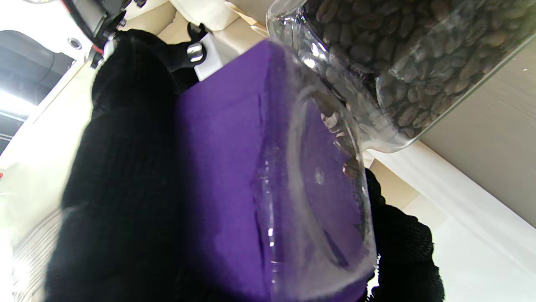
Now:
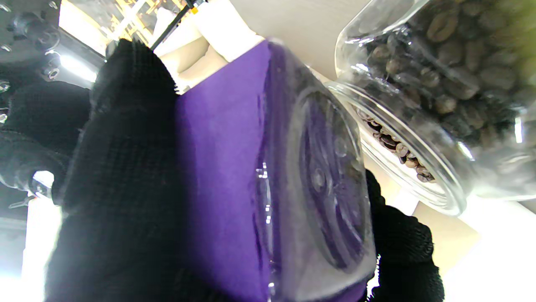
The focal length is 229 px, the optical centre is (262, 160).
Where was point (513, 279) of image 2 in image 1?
[439, 226]
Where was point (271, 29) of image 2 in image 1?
out of view
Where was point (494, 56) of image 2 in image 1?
[361, 34]
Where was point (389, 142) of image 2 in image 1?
hidden
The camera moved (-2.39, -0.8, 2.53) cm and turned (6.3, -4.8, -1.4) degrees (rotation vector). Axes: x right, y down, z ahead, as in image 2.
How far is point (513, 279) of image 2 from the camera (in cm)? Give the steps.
Same point in image 1: (439, 226)
Lens distortion: too large to triangulate
Depth ≈ 27.7 cm
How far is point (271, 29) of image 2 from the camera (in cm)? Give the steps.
Same point in image 1: out of view, so can't triangulate
Depth ≈ 70.5 cm
